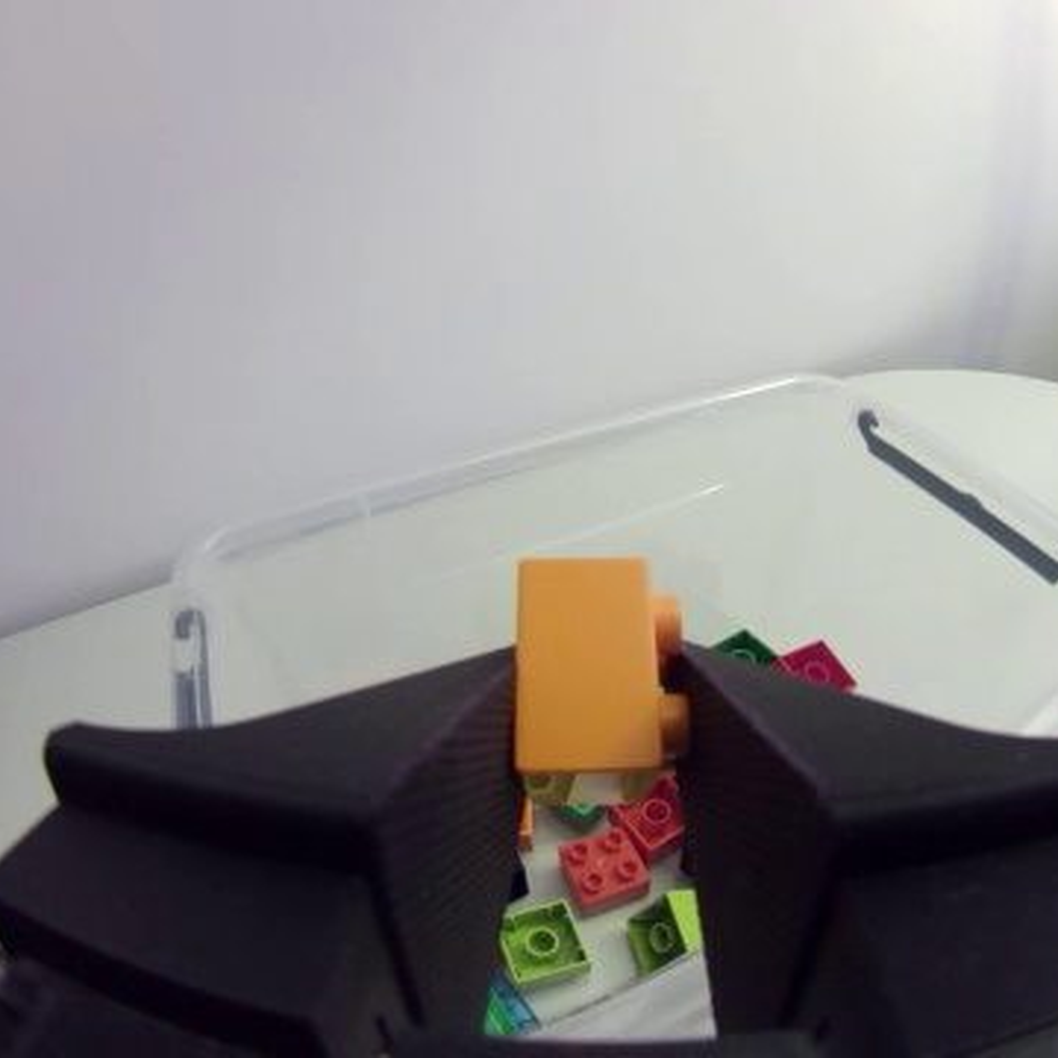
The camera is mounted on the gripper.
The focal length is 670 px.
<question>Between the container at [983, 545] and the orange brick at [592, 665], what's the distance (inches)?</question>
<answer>8.3 in</answer>
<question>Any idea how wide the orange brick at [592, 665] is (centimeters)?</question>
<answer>1.9 cm</answer>
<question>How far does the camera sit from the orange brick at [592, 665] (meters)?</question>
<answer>0.088 m</answer>
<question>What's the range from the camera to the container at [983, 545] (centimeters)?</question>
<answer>23.3 cm</answer>
